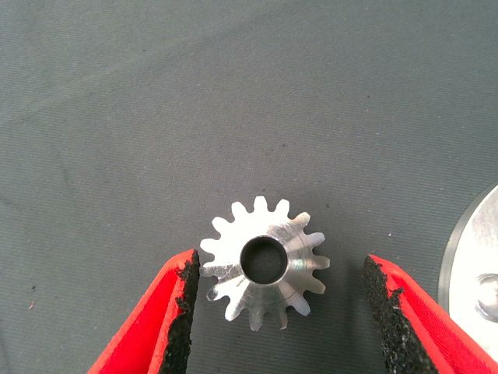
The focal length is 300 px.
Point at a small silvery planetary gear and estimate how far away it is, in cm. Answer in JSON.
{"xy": [260, 225], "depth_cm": 11.1}
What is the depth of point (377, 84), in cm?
13.8
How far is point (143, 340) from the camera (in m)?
0.065
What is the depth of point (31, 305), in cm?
11.7
